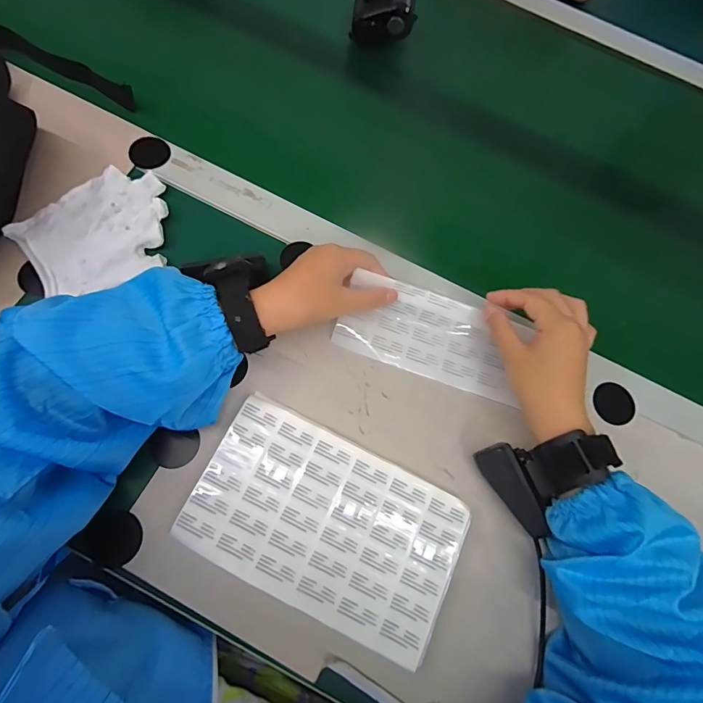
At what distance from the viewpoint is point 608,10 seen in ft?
2.30

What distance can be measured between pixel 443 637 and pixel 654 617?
134mm

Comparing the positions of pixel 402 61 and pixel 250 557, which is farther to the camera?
pixel 402 61

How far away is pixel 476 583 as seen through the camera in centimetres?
31.7

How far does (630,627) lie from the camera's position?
261 millimetres

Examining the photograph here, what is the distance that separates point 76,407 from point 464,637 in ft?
1.04

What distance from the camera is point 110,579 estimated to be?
294 millimetres

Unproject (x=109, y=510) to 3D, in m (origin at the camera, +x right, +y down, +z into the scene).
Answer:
(-0.179, 0.117, 0.305)

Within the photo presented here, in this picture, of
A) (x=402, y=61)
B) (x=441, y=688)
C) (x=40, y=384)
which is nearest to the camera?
(x=40, y=384)

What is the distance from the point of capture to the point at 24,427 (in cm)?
24.0

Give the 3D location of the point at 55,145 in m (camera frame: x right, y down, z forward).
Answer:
(-0.288, -0.201, 0.400)

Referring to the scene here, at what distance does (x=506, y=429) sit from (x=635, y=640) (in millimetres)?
148

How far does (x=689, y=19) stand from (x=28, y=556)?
101.9 centimetres

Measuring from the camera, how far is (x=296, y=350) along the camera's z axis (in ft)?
1.18

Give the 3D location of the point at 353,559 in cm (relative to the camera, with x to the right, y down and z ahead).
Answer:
(0.1, 15.2, 30.5)

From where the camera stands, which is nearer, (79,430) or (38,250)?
(79,430)

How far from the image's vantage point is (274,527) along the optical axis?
1.002 feet

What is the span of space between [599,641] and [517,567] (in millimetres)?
63

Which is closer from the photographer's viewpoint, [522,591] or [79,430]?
[79,430]

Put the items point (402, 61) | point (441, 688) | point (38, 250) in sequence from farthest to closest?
point (402, 61) > point (38, 250) > point (441, 688)

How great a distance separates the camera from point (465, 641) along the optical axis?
30.5 cm

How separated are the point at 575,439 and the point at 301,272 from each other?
0.749 feet

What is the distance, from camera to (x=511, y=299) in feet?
1.12
